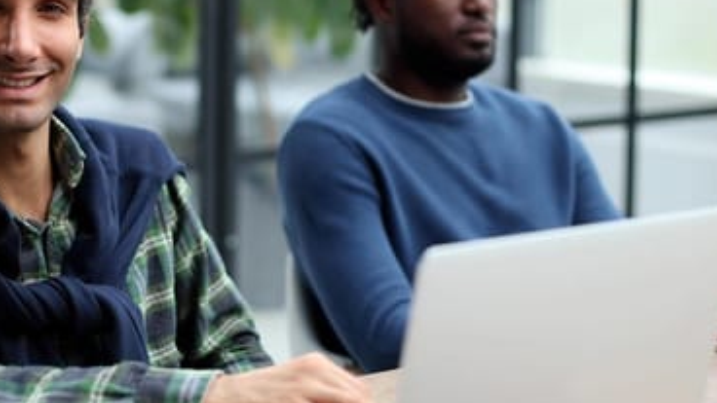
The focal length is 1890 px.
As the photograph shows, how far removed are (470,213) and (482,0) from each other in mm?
324

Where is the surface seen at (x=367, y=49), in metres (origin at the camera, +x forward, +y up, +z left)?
(4.09, 0.33, -0.02)

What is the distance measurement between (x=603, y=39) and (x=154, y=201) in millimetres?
2757

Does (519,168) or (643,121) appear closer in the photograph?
(519,168)

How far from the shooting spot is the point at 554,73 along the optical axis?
4.55m

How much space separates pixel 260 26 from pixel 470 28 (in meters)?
1.15

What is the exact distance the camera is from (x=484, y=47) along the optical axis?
2.81 metres

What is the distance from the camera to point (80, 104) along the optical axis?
369 cm

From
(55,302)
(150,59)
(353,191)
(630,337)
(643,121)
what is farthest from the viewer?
(643,121)

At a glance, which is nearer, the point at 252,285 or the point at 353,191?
the point at 353,191

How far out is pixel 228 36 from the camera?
3.83m

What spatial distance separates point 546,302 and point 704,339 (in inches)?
9.0

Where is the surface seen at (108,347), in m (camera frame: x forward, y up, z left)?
(1.91, -0.15, 0.25)

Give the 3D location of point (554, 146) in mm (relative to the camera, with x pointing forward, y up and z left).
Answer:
(2890, 83, -298)

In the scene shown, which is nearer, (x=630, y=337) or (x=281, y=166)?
(x=630, y=337)

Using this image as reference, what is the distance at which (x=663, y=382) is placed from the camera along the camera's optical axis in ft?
5.04

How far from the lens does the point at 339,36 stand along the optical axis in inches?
159

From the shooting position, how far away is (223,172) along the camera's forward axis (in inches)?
152

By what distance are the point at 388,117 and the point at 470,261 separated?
4.79 feet

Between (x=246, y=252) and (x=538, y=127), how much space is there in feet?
3.93

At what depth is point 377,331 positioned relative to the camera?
2.52m

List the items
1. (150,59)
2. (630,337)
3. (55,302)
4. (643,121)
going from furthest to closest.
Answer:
(643,121)
(150,59)
(55,302)
(630,337)

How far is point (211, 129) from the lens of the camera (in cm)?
385
